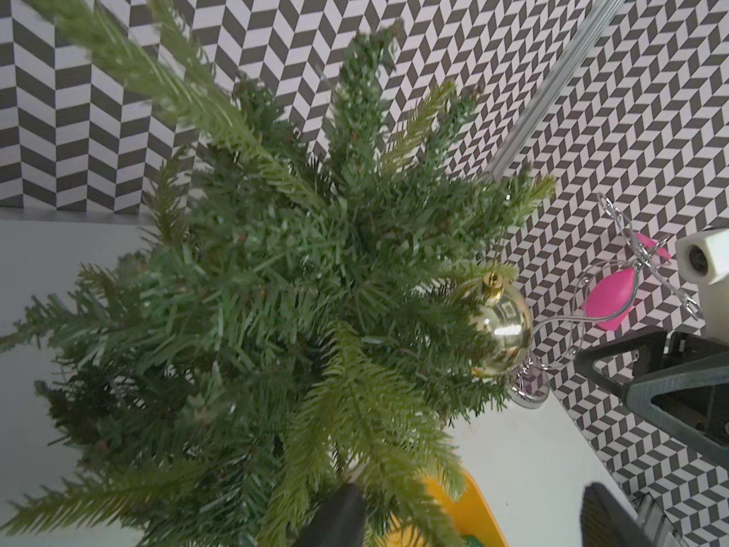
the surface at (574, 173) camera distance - 68.1 centimeters.
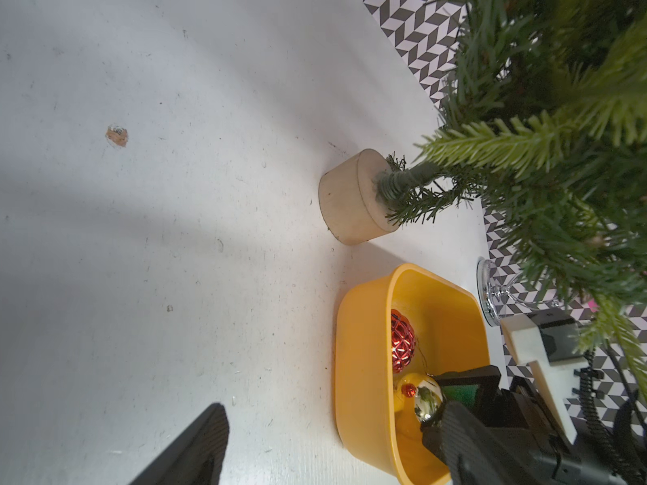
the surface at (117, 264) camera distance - 14.0 centimeters.
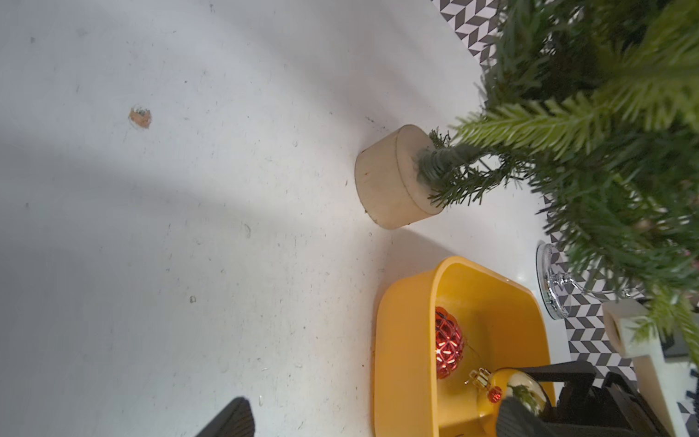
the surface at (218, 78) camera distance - 20.7 centimeters.
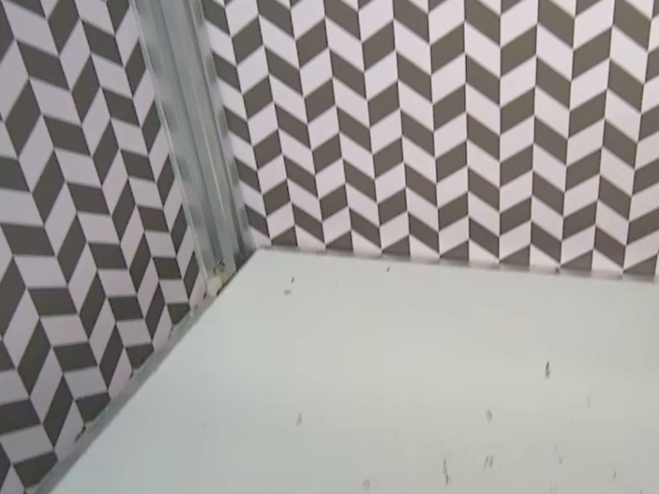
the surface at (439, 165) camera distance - 49.1 centimeters.
